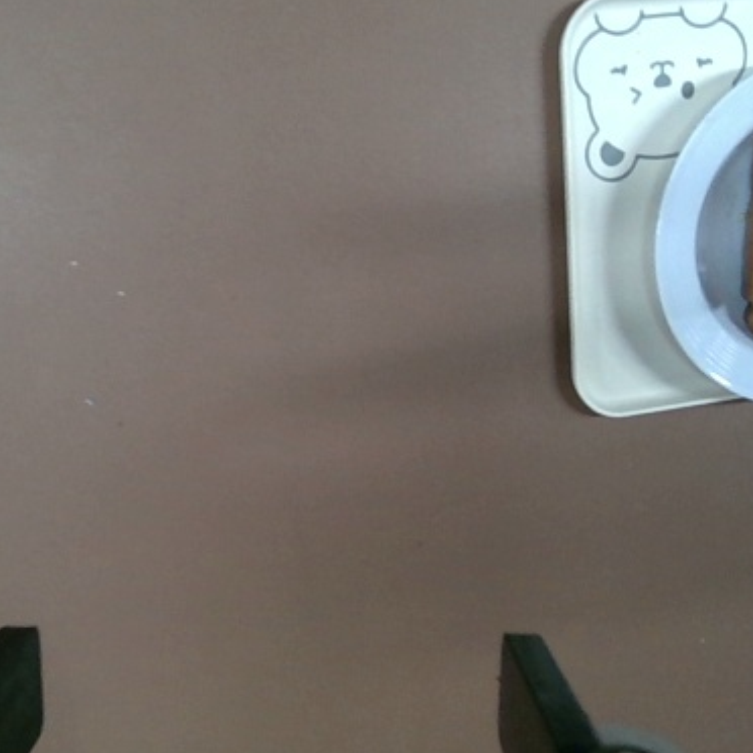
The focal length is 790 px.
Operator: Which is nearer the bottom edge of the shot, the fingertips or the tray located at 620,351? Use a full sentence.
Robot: The fingertips are closer to the bottom edge than the tray located at 620,351.
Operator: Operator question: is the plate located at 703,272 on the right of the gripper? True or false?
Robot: true
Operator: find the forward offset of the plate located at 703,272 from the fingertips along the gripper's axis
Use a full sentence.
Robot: Projected onto the approach axis, the distance from the fingertips to the plate located at 703,272 comes to 354mm.
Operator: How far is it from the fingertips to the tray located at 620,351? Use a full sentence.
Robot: The straight-line distance between the gripper tips and the tray located at 620,351 is 425mm.
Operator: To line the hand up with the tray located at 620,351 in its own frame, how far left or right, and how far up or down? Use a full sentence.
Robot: To line the gripper up with the tray located at 620,351 in its own frame, it should move 209mm to the right and 51mm up.
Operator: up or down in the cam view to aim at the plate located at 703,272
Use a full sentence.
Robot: Per the wrist feed, pointing the jaws at the plate located at 703,272 needs a move up.
